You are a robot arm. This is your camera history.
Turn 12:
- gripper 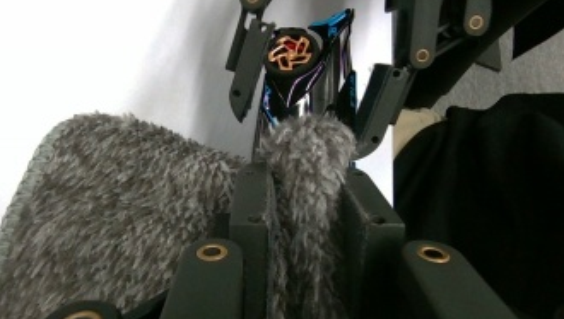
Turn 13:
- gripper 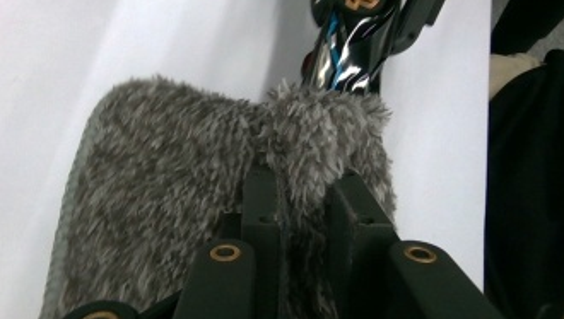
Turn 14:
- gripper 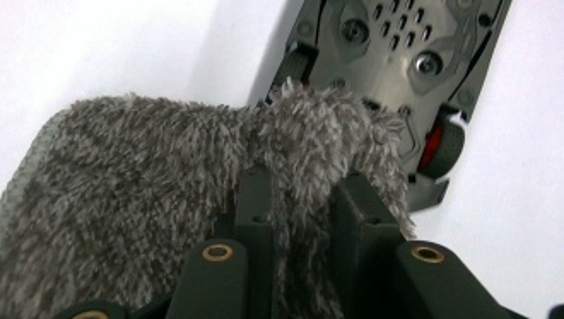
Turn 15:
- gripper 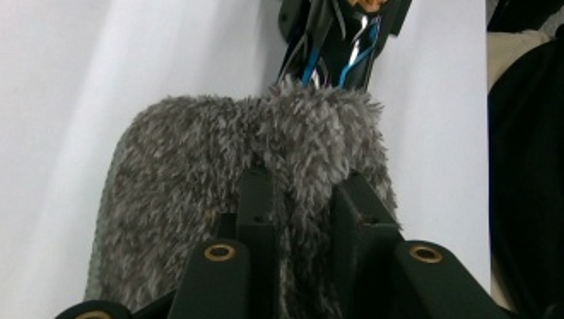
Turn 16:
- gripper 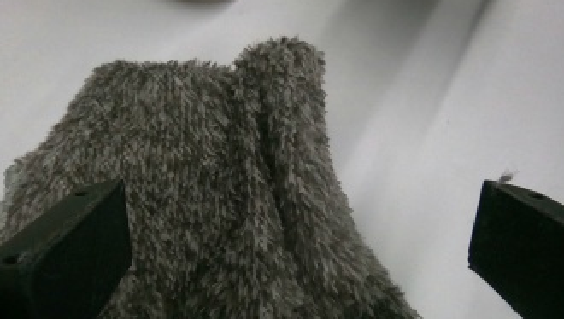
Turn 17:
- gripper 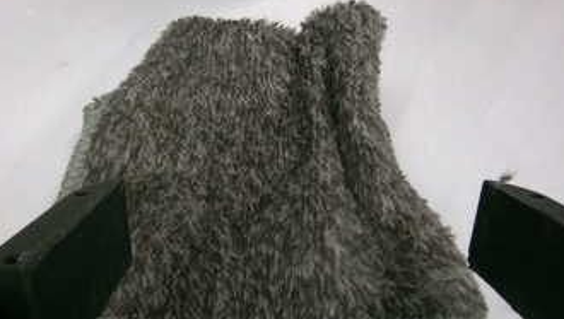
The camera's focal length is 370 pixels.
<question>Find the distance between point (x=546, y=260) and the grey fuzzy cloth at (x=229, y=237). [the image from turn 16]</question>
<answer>Approx. 8.4 centimetres</answer>
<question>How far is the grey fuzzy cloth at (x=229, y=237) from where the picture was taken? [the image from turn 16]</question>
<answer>Approx. 12.1 centimetres</answer>
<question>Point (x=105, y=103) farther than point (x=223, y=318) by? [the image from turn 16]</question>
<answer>Approx. 2.9 centimetres</answer>
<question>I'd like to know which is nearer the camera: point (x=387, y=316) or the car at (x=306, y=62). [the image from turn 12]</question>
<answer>Point (x=387, y=316)</answer>
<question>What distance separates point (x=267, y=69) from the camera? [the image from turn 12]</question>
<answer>Approx. 14.8 centimetres</answer>
